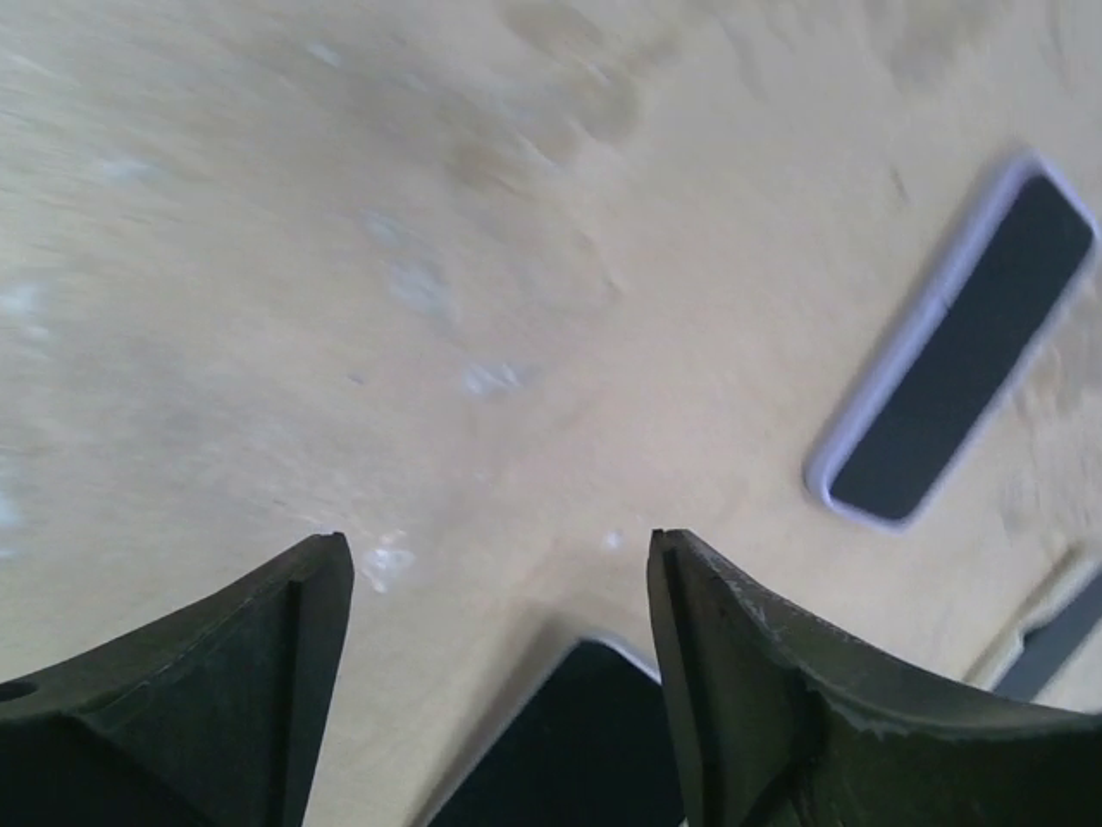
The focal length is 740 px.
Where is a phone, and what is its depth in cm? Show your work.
Location: (989, 300)
Edges: (848, 515), (1066, 185)
Size in the image = √((1066 - 848)² + (515 - 185)²) = 396 px
Actual size ≈ 15.3 cm
Depth = focal length · actual size / size in the image = 740 · 15.3 / 396 = 28.6 cm
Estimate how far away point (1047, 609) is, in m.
0.45
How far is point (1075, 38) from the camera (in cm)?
26.5
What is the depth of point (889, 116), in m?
0.24
